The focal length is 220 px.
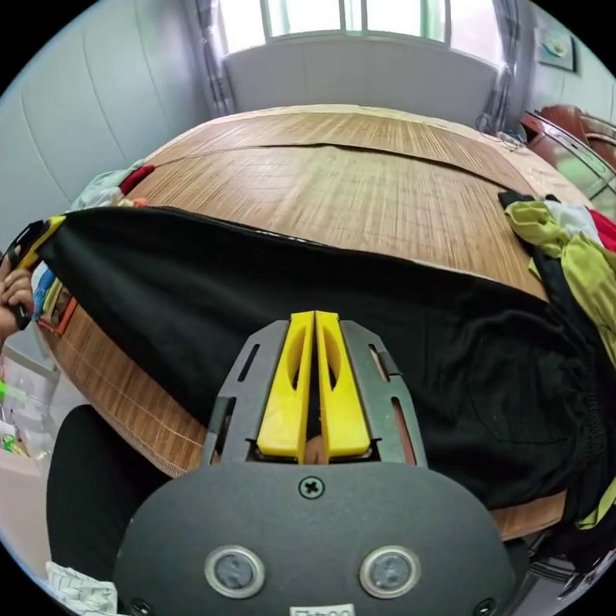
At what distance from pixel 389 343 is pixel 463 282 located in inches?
4.97

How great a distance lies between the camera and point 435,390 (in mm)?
176

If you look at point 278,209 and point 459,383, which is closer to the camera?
point 459,383

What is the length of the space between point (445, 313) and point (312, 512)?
24.9 cm

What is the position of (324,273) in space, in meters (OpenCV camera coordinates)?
(0.019, -0.041, 0.249)

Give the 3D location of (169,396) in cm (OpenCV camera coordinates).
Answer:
(-16.0, 9.8, 20.4)

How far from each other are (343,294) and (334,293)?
11 mm

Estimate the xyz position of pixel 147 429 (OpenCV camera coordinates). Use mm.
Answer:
(-189, 135, 183)

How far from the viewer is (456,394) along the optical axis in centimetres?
17.2

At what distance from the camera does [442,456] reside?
132mm

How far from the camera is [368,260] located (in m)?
0.24

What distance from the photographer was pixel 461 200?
0.36 metres

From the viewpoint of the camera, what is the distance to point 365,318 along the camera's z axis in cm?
23.0

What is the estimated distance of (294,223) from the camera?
13.47 inches

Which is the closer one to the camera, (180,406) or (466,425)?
(466,425)

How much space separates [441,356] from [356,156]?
53.8 centimetres

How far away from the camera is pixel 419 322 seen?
0.727 feet

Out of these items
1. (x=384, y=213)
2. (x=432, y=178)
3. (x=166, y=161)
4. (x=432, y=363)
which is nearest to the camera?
(x=432, y=363)

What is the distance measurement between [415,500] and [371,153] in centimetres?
67.1

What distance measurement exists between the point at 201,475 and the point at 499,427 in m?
0.25

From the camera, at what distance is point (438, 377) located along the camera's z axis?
7.27 inches

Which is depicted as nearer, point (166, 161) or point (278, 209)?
point (278, 209)

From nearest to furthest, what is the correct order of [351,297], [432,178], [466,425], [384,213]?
[466,425]
[351,297]
[384,213]
[432,178]
